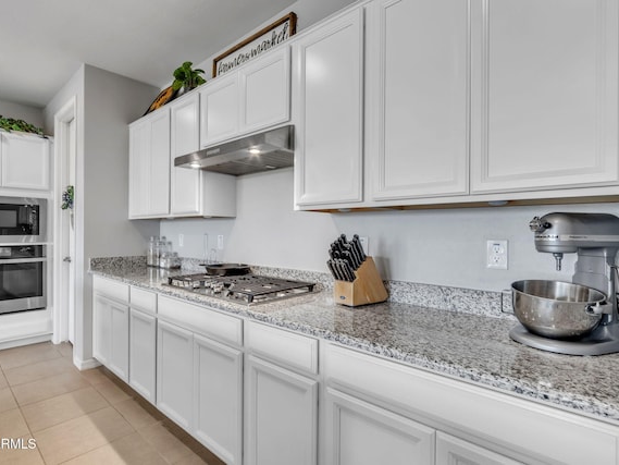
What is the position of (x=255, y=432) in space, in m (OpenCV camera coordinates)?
(-0.25, 0.90, 1.56)

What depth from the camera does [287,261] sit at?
2.33m

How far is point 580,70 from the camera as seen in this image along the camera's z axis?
1044 mm

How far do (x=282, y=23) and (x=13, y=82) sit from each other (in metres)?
3.09

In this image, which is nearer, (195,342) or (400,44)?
(400,44)

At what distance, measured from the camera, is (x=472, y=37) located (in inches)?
48.8

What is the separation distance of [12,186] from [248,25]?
3.03 m

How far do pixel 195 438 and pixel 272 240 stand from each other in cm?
125

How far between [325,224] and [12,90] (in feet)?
13.2

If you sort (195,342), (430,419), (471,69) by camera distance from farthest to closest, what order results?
(195,342), (471,69), (430,419)

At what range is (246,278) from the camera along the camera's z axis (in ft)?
7.57

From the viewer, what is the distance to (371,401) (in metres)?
1.17

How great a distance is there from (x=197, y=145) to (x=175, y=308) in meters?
1.15

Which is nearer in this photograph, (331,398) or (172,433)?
(331,398)

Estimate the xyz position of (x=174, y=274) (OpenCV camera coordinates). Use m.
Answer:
(-1.09, 0.34, 2.81)

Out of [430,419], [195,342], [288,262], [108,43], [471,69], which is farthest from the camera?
[108,43]

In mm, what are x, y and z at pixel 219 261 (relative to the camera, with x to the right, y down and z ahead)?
(-751, 244, 2884)

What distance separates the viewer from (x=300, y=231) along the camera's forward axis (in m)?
2.24

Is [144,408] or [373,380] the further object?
[144,408]

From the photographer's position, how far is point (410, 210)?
1720 mm

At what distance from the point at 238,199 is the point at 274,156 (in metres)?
0.75

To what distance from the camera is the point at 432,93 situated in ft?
4.39

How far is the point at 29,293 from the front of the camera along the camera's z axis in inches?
146
